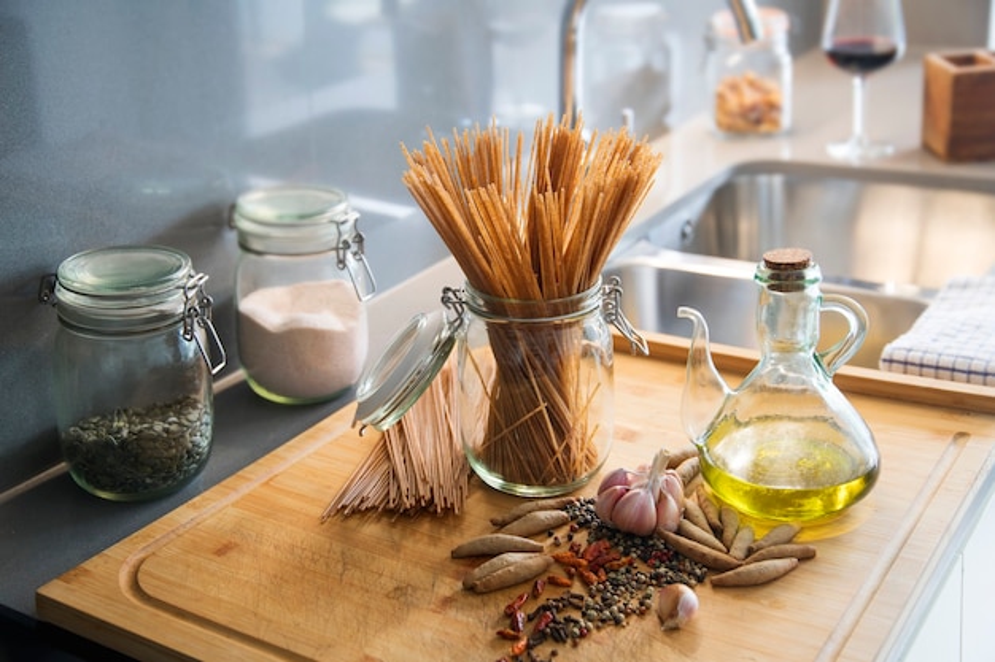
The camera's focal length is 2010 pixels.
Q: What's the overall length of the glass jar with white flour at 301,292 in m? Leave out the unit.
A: 0.17
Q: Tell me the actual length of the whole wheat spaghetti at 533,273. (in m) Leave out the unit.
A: 0.25
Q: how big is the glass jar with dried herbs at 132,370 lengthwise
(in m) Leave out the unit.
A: 0.18
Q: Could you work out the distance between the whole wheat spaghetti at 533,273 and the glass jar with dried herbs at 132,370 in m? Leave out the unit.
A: 0.30
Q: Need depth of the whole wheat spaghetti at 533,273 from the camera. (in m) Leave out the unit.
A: 1.39
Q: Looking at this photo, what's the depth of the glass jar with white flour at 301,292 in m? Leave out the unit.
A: 1.61
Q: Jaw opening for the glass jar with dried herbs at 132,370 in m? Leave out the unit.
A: 0.12
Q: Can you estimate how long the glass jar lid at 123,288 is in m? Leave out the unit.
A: 0.09
